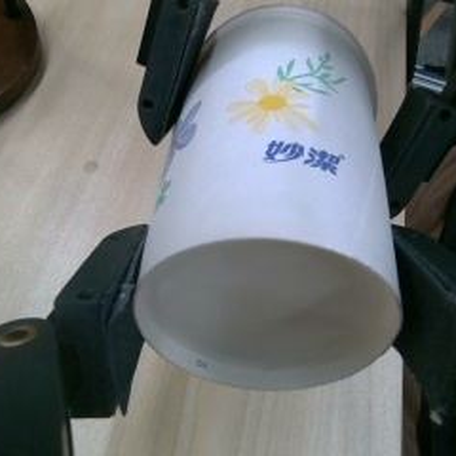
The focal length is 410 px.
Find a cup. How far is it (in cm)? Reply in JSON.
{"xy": [266, 295], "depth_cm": 6.8}
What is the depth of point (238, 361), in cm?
8.2
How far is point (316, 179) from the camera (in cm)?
6.8
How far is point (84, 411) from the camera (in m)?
0.071
